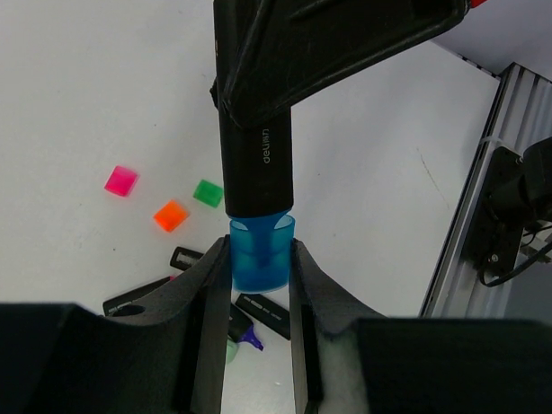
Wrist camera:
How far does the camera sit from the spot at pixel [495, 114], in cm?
56.8
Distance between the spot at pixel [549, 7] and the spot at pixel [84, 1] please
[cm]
68.6
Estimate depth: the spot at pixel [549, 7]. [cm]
52.2
